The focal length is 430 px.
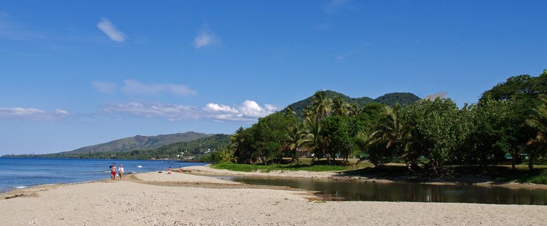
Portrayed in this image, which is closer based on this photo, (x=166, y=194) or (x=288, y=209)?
(x=288, y=209)

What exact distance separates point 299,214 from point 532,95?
61.1 m

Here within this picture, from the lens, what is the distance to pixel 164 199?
24.5m

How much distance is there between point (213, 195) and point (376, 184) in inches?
873

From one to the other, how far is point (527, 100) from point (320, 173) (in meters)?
26.3

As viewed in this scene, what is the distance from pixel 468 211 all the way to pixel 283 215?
804 cm

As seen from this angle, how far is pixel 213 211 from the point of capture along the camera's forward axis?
770 inches

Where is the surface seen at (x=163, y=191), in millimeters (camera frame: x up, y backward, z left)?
(-5437, -30010, 7580)

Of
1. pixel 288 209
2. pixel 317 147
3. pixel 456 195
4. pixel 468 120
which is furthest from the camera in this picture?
pixel 317 147

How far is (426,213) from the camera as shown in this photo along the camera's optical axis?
1821 cm

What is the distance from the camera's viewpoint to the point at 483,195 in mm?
30763

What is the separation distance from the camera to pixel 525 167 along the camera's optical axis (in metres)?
46.1

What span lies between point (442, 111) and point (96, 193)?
38.9 m

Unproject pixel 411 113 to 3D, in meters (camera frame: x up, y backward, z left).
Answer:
(-0.12, -50.35, -16.09)

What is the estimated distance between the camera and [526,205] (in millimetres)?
20895

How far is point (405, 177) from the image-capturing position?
49.5m

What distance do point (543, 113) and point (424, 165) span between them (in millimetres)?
17343

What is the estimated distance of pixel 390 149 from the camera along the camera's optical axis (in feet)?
171

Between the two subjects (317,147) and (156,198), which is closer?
(156,198)

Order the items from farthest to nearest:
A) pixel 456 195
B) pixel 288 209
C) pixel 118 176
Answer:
pixel 118 176 > pixel 456 195 > pixel 288 209

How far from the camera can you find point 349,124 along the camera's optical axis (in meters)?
74.7

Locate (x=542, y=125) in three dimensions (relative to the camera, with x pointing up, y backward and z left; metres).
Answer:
(-1.19, -39.45, -24.69)

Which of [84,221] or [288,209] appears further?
[288,209]
